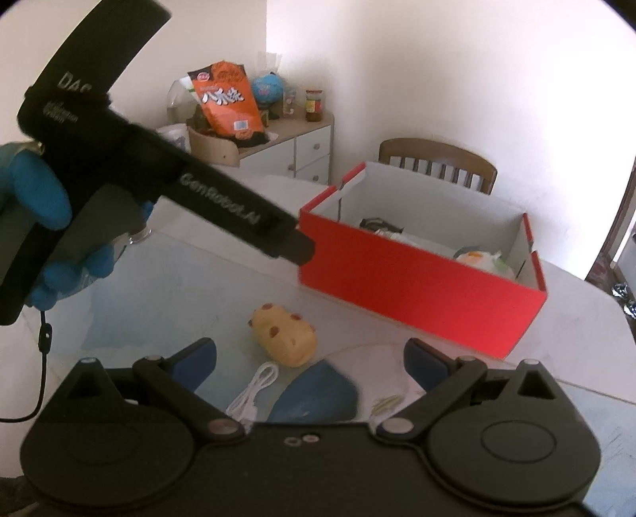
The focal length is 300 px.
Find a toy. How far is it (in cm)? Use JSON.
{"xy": [284, 338], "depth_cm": 25.8}
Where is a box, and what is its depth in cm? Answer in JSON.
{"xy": [417, 294], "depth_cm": 29.6}
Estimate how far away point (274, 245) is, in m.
0.121
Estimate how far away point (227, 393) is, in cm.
25.9
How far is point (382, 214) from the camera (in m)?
0.487
